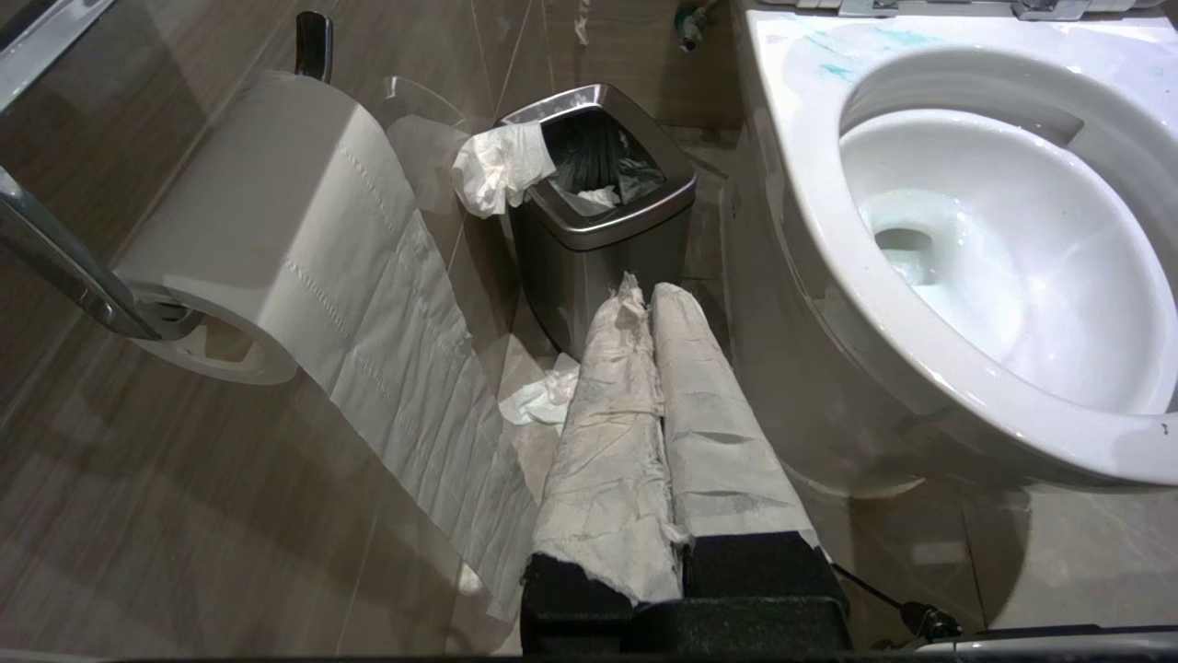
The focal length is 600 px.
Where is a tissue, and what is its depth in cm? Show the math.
Location: (504, 162)
Opposite edges: (453, 186), (547, 153)
Apparent size = sqrt((547 - 453)^2 + (186 - 153)^2) = 100 px
Physical size ≈ 10.7 cm
Depth = focal length * physical size / apparent size = 600 * 10.7 / 100 = 64.2 cm
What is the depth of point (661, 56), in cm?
108.1
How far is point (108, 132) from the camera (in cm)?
23.1
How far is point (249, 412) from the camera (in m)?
0.327
